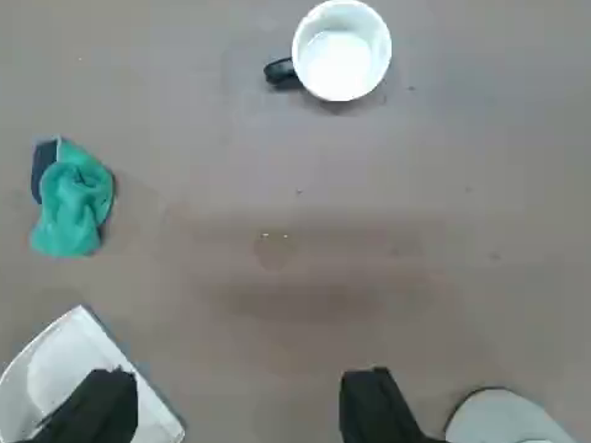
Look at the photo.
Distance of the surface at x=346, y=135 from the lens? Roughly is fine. 56cm
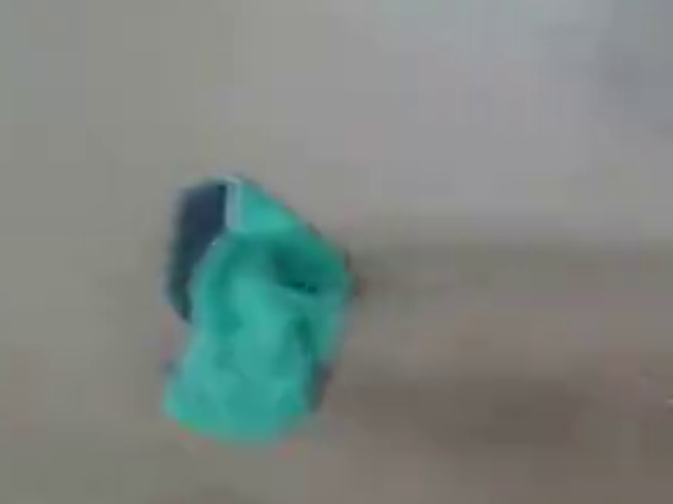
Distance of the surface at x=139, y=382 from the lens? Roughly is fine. 53cm
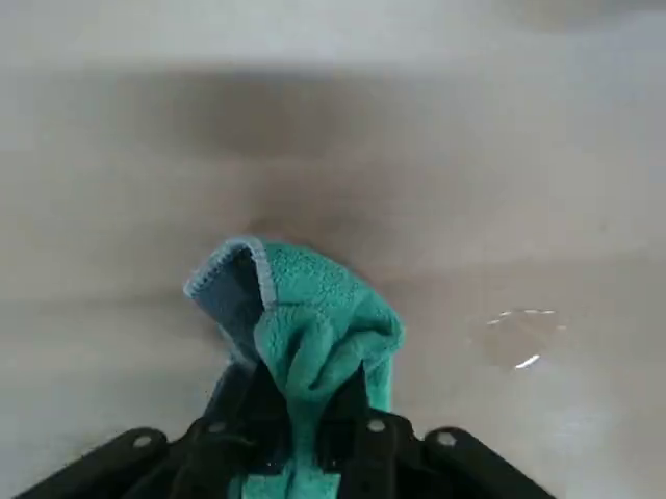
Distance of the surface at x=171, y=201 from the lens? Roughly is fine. 17cm
